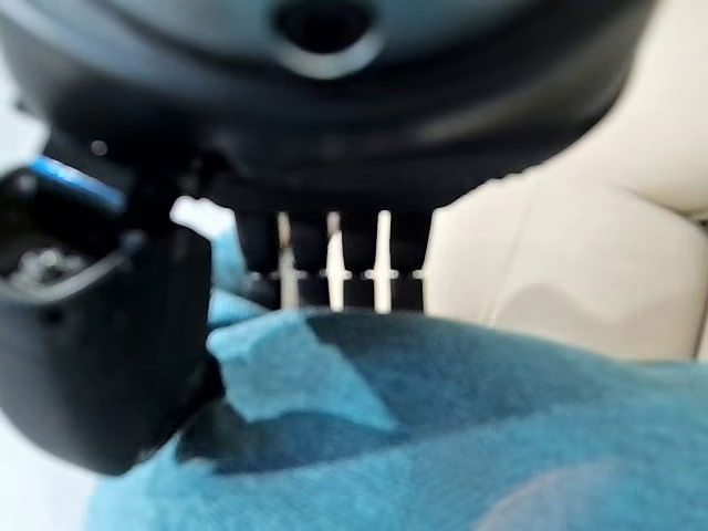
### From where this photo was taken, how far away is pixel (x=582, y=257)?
It's roughly 298mm from the lens.

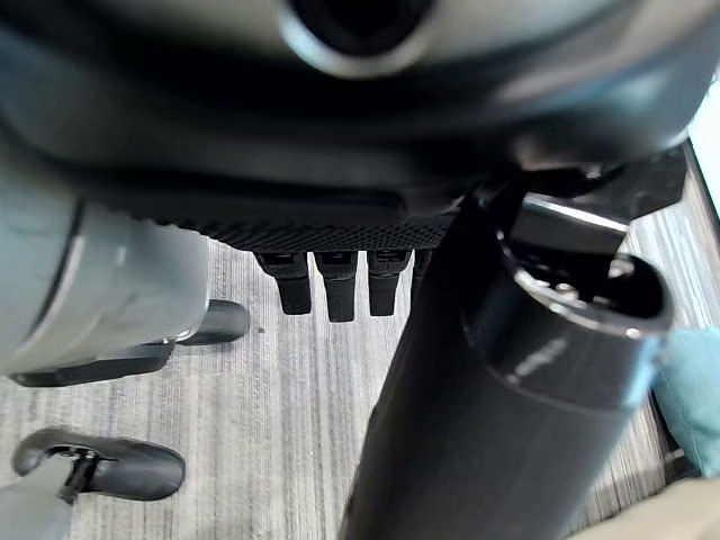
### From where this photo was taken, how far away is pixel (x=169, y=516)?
It's roughly 492mm from the lens.

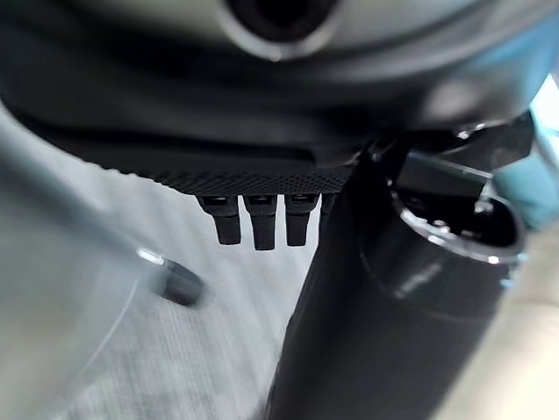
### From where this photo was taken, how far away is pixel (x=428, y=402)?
It's roughly 61mm from the lens.

